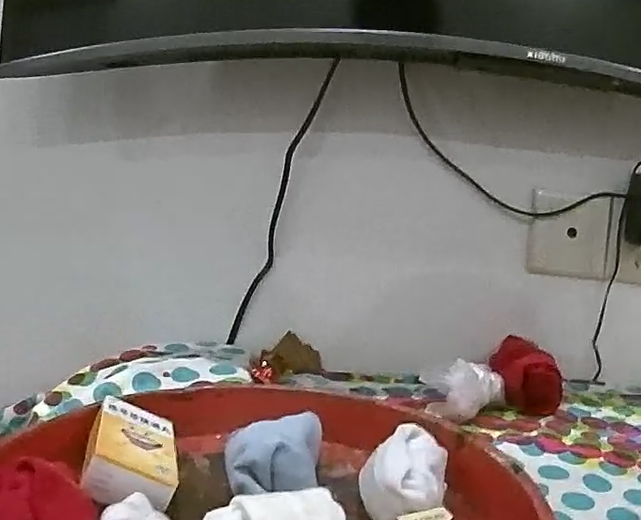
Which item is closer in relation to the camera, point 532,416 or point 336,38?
point 336,38

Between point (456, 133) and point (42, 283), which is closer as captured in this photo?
point (456, 133)

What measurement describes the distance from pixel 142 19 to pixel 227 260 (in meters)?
0.255

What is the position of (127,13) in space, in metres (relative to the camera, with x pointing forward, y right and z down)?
(0.449, -0.161, -0.220)

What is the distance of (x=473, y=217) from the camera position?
56.1 cm

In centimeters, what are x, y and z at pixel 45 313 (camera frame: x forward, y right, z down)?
(60.0, -30.8, 4.8)

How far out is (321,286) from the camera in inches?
22.79

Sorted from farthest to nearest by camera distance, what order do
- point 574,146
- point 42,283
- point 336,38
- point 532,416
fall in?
point 42,283
point 574,146
point 532,416
point 336,38

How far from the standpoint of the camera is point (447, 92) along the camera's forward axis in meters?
0.545

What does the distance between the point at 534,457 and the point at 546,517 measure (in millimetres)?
161

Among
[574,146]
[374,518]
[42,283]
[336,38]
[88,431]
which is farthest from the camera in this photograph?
[42,283]

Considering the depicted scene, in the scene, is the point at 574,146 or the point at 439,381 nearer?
the point at 439,381

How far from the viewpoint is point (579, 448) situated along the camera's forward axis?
41.5 centimetres

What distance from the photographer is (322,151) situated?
56.1 cm

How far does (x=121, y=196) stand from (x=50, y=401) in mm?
221

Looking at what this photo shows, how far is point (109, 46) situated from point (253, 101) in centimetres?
15.6

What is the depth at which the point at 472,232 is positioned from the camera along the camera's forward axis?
563mm

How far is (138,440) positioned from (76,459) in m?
0.066

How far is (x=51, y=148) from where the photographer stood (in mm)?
573

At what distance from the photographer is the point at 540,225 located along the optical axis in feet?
1.813

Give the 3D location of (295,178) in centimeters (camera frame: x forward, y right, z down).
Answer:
(56.6, -2.5, -8.1)

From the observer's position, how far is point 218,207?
1.883 ft

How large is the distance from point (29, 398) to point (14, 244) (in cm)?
18.4
